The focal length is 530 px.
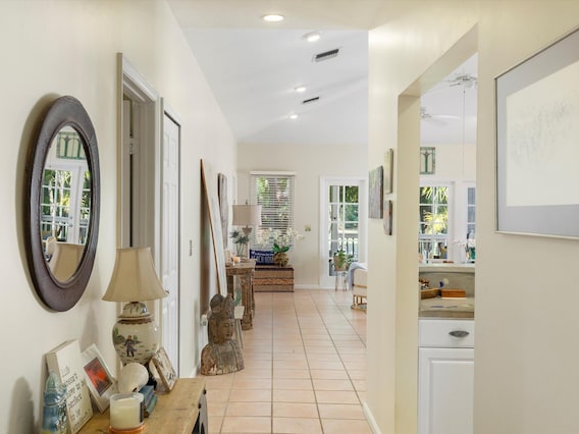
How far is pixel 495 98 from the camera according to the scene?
5.26ft

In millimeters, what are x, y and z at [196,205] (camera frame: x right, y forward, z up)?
(-820, 4679, 103)

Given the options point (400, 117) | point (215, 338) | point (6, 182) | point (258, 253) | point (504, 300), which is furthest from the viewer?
point (258, 253)

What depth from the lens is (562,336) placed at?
126 cm

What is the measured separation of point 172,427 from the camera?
1.72 metres

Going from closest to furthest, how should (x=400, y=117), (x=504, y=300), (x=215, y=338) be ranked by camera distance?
(x=504, y=300) → (x=400, y=117) → (x=215, y=338)

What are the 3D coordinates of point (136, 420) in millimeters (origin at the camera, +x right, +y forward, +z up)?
(-473, 1637, -627)

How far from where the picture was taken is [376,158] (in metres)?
3.60

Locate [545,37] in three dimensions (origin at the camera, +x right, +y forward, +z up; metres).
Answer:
(0.63, 1.33, 0.44)

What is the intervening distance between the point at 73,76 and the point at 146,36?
3.72ft

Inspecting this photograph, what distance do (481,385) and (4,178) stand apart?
152 cm

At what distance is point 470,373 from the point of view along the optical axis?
2.85 metres

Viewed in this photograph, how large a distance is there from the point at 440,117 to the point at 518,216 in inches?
219

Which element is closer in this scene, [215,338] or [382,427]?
[382,427]

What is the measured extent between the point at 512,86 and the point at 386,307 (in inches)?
77.3

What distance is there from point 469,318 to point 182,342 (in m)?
2.12

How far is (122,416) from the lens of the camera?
1.61m

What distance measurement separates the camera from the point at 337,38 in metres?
4.64

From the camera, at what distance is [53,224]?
61.8 inches

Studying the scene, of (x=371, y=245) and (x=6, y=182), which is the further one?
(x=371, y=245)

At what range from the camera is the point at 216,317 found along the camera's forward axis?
4.73 m

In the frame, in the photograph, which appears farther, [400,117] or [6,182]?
[400,117]

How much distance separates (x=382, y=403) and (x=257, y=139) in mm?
7221
